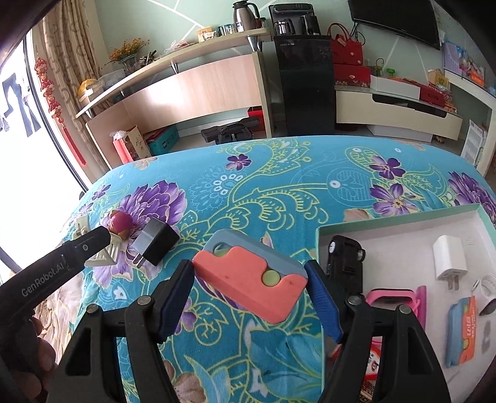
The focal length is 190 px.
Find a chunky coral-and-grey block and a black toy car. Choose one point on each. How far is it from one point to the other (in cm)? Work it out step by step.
Chunky coral-and-grey block: at (248, 275), depth ≈ 10.5 cm
Black toy car: at (344, 263), depth ≈ 13.7 cm
Gap across the image ≈ 7.9 cm
Depth gap = 13.7 - 10.5 = 3.2 cm
Straight-line distance = √(gap across the image² + depth gap²) = √(7.9² + 3.2²) = 8.5 cm
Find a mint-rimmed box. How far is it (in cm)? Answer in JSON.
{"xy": [400, 217], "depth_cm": 15.1}
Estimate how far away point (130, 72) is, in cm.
103.0
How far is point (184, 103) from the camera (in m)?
1.216
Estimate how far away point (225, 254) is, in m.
0.117
